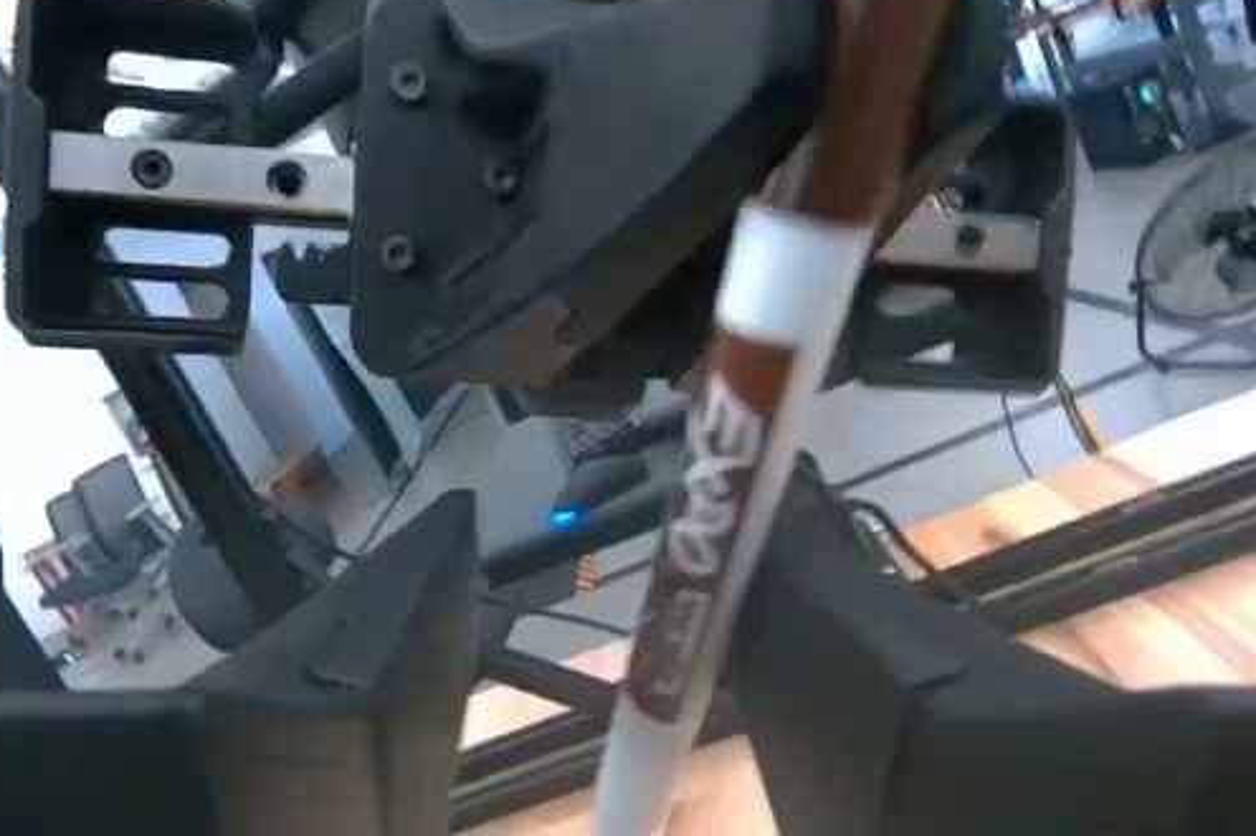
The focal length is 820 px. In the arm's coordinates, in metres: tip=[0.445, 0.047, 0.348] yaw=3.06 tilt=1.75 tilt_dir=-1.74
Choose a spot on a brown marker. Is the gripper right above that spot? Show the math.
Brown marker: at (771, 381)
Where the gripper would land: (601, 523)
Error right in the picture ~ 0.022 m
Error up in the picture ~ -0.030 m (measured parallel to the ground, though from here the point appears above the landing spot)
Picture right, in the arm's axes = (cos(yaw), sin(yaw)) = (cos(3.06), sin(3.06)) = (-0.997, 0.082)
Picture up, in the arm's axes = (-sin(yaw), cos(yaw)) = (-0.082, -0.997)
Move = error right * picture right + error up * picture up = 0.022 * (-0.997, 0.082) + (-0.030) * (-0.082, -0.997) = (-0.019, 0.032) m
New position = tip + move = (0.445, 0.047) + (-0.019, 0.032) = (0.426, 0.079) m
Length of the move = sqrt((-0.019)**2 + 0.032**2) = 0.037 m
Lined up (within 0.02 m)? 0.037 >= 0.02, so no
